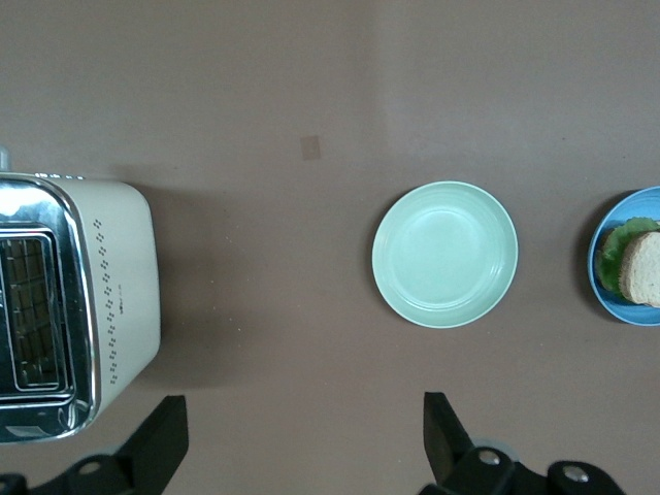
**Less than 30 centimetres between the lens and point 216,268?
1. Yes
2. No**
2.

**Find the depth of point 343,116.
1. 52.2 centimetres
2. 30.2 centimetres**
1.

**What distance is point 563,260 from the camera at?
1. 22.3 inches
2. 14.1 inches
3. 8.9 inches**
1.

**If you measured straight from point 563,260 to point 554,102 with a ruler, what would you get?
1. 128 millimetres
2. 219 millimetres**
2.

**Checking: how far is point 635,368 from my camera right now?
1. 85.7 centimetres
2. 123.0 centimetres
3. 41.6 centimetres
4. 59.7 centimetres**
4.

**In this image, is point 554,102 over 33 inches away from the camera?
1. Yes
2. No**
2.

